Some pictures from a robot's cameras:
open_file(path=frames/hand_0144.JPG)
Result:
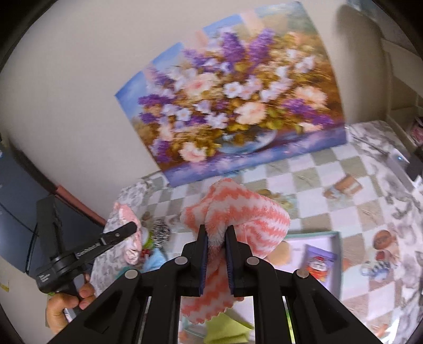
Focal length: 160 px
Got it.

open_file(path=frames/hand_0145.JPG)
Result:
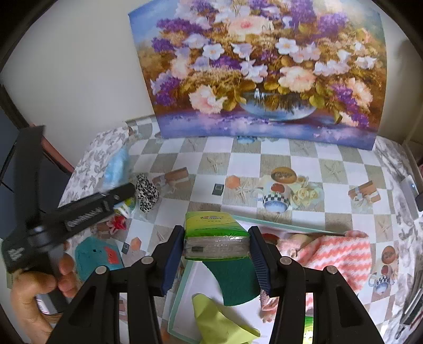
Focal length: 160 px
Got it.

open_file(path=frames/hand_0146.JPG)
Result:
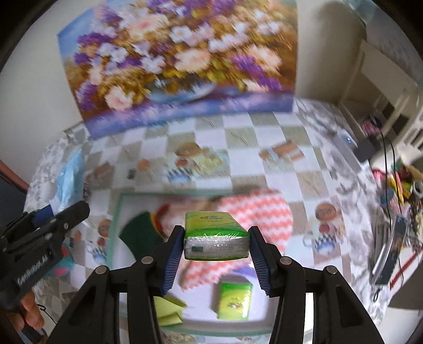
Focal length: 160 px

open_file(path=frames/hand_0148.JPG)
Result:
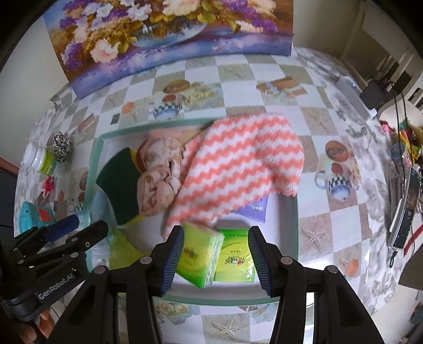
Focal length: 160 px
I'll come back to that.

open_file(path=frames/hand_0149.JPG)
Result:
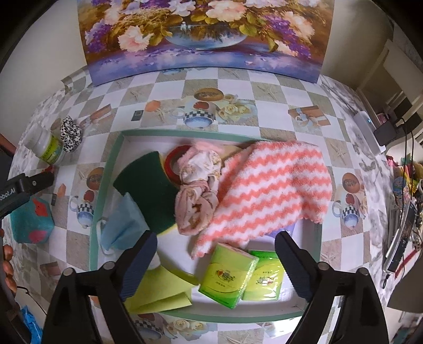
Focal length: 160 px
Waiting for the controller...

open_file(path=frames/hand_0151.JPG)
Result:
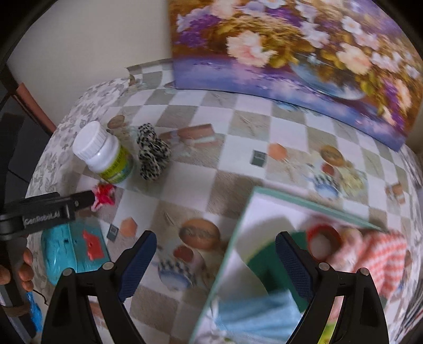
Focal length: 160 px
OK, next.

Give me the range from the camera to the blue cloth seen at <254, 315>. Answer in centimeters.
Roughly 11.1 cm

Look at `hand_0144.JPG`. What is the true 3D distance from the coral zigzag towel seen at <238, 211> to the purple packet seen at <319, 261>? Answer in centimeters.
Roughly 21.6 cm

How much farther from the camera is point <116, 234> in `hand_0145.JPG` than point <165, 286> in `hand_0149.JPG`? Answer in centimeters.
18.2 cm

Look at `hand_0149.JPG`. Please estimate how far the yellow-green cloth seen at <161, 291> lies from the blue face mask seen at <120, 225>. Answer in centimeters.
Roughly 8.2 cm

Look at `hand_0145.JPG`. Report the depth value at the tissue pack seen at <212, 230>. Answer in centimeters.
Roughly 10.8 cm

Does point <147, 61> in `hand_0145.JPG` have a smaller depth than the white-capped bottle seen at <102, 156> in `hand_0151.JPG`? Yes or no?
No

